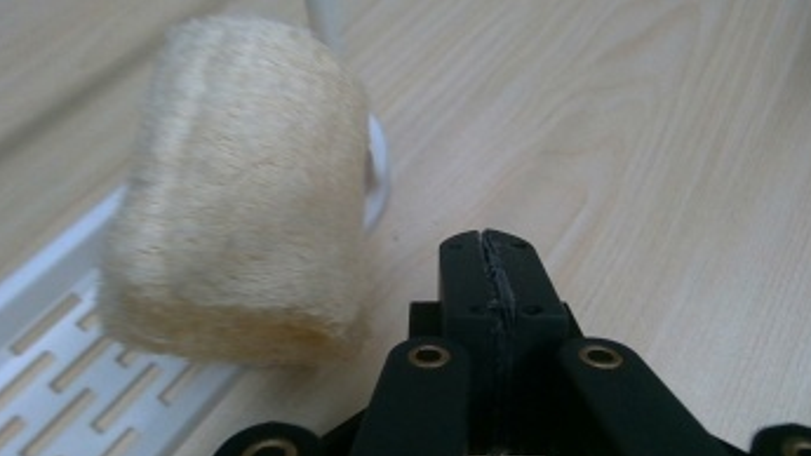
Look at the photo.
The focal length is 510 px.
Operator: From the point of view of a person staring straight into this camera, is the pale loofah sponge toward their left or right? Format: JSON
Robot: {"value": "right"}
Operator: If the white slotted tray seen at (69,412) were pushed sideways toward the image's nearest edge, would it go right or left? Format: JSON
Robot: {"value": "left"}
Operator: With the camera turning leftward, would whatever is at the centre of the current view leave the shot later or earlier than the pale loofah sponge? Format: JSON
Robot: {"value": "earlier"}
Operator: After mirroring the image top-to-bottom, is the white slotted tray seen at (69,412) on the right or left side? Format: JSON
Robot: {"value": "left"}
